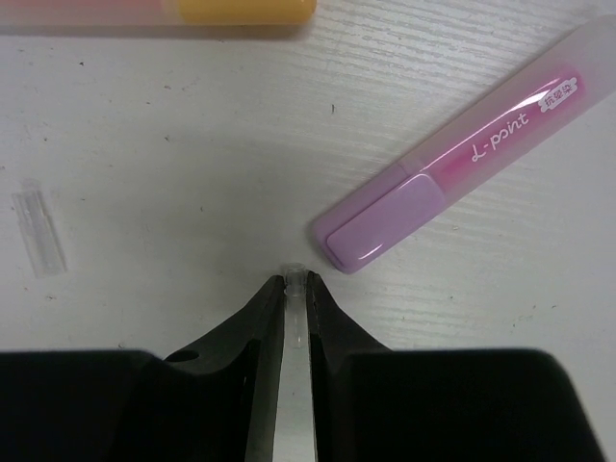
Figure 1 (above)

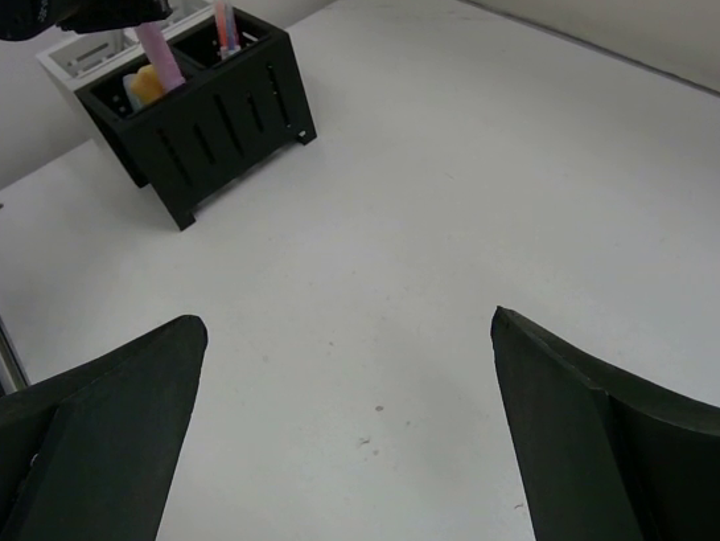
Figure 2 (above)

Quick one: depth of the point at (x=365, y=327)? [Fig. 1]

~15.6 cm

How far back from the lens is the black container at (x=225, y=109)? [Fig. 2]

~49.5 cm

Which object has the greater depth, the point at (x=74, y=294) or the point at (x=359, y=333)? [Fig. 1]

the point at (x=74, y=294)

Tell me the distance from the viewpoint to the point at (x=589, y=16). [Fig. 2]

~63.2 cm

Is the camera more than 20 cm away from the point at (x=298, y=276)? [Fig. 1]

no

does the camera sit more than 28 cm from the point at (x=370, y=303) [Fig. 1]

no

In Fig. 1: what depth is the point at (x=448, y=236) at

~14.4 cm

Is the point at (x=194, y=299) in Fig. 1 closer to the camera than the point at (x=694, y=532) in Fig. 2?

no

